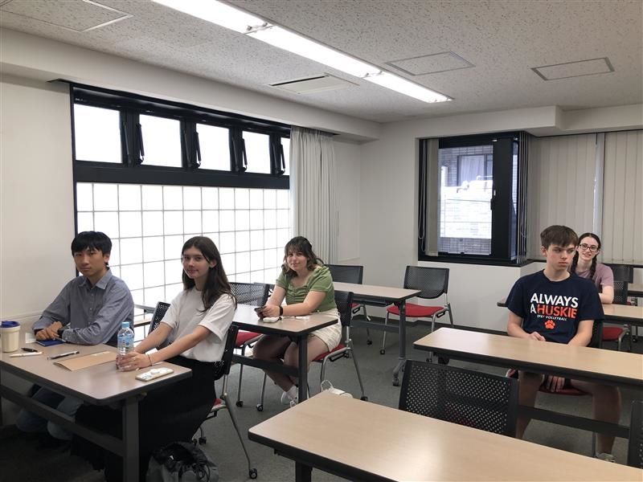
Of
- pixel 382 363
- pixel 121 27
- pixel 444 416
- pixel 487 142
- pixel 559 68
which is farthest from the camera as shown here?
pixel 487 142

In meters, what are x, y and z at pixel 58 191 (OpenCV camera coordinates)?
(-1.87, -0.35, 3.46)

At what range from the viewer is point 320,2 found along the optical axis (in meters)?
2.60

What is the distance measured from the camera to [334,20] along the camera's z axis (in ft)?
9.36

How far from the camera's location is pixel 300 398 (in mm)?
3225

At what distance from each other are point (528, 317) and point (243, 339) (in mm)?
2230

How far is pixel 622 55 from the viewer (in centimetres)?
352

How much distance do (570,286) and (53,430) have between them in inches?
125

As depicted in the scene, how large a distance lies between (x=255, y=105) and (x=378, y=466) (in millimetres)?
3910

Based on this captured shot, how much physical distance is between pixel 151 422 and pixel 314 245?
3618mm

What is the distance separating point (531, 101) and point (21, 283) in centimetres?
495

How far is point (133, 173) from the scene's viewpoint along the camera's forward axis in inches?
157

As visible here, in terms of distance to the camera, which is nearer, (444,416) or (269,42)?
(444,416)

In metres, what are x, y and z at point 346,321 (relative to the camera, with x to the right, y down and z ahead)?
(0.19, 0.62, 3.73)

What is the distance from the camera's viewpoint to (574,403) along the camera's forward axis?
394 cm

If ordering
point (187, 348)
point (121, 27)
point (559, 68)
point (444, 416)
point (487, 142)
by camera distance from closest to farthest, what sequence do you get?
point (444, 416), point (187, 348), point (121, 27), point (559, 68), point (487, 142)

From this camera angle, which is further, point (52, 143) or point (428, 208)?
point (428, 208)

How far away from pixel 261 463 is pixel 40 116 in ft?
8.99

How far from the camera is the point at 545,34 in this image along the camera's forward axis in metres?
3.08

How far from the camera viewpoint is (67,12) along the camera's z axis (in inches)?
107

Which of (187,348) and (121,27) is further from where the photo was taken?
(121,27)

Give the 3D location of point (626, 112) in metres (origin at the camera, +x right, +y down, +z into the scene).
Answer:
(3.35, -1.41, 5.35)

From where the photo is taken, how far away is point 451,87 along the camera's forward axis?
4.55 metres
